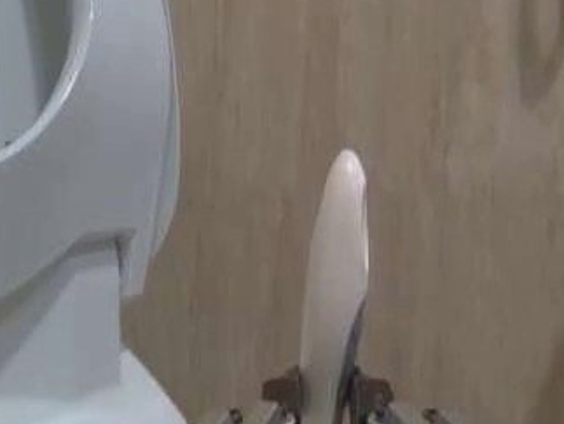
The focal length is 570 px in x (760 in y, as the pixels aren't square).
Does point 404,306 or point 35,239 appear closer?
point 35,239

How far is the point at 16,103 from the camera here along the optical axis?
40.3 cm

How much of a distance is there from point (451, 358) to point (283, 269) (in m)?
0.23

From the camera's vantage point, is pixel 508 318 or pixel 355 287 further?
pixel 508 318

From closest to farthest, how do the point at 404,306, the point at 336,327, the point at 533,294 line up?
the point at 336,327 < the point at 533,294 < the point at 404,306

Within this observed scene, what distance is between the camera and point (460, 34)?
2.166ft

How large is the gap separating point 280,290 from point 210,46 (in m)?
0.27

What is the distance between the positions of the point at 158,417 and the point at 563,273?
0.45m

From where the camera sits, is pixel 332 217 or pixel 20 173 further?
pixel 20 173

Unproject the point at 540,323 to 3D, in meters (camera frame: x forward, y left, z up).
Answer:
(0.633, -0.293, -0.095)

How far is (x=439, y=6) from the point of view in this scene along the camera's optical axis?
2.193 ft

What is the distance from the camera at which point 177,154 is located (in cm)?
46.3

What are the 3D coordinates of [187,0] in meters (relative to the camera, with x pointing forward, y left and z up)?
(0.802, 0.132, 0.223)

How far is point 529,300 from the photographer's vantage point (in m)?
0.64

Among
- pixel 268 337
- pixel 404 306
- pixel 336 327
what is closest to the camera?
pixel 336 327

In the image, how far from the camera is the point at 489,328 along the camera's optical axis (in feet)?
2.15

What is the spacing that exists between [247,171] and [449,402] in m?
0.34

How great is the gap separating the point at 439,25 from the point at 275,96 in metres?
0.22

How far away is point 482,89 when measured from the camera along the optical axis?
651mm

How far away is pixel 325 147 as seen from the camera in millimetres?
732

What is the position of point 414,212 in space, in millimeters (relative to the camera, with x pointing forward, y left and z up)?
(685, -161, 1)

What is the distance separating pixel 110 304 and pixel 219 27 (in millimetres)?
428

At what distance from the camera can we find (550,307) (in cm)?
62.8
